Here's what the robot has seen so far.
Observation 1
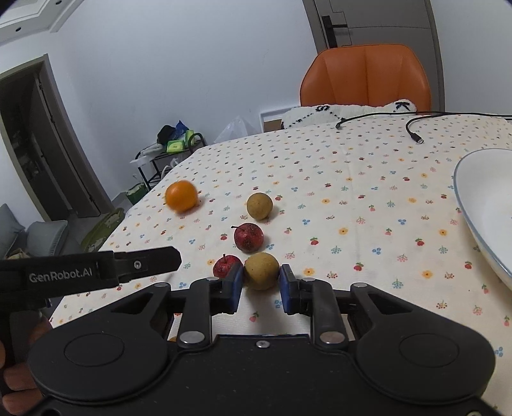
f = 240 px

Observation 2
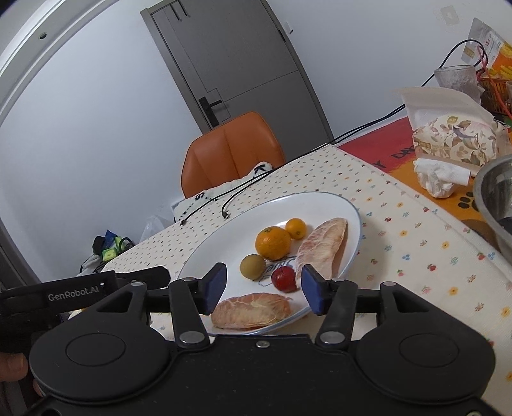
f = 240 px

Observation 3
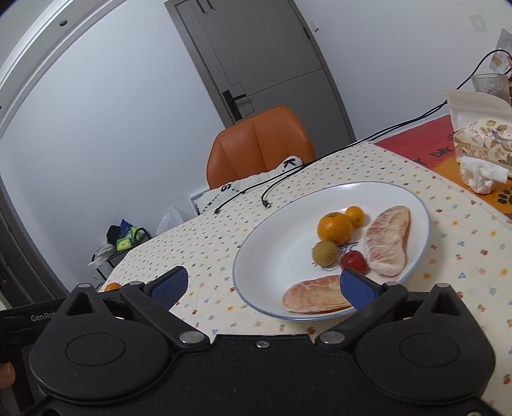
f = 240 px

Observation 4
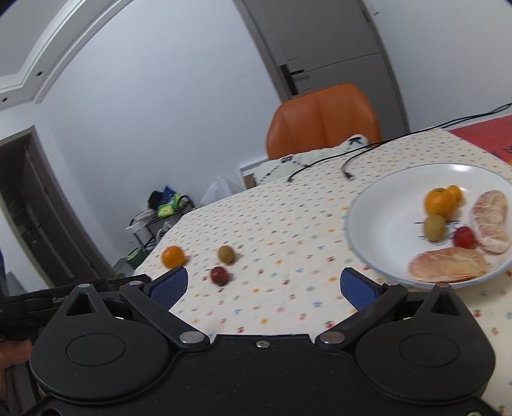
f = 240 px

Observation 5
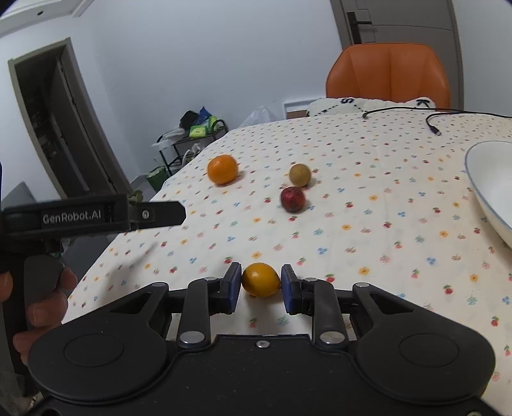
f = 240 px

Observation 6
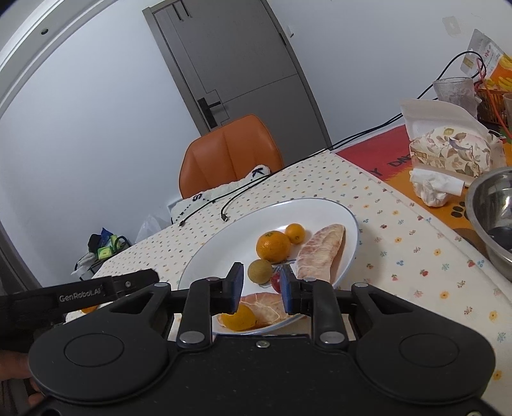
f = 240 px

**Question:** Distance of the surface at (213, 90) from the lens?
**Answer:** 1.525 m.

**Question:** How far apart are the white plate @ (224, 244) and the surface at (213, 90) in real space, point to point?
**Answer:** 1.540 m.

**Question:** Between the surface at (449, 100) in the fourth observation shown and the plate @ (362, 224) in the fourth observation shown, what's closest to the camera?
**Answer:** The plate @ (362, 224) in the fourth observation shown.

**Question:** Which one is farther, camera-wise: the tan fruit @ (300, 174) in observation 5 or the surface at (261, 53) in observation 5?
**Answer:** The surface at (261, 53) in observation 5.

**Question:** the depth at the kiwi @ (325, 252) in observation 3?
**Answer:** 0.227 m.

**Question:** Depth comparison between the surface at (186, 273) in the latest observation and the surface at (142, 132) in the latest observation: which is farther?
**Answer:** The surface at (142, 132) in the latest observation.

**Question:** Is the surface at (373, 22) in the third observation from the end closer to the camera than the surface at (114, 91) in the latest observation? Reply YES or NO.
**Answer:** YES.

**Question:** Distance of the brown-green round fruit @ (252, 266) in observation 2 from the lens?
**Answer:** 0.236 m.

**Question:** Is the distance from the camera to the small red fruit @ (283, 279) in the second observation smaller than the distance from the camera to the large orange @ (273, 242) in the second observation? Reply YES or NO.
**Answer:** YES.

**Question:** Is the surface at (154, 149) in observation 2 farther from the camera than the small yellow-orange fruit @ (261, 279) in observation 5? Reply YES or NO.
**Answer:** YES.

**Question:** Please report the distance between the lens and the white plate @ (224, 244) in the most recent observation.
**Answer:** 0.320 m.

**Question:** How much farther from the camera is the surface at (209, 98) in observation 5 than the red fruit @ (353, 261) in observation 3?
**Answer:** 1.542 m.

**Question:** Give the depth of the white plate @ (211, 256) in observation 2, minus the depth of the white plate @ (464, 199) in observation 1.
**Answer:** 0.166 m.

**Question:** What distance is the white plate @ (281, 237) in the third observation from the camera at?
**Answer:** 0.301 m.

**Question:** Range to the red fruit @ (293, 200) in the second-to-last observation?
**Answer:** 0.226 m.

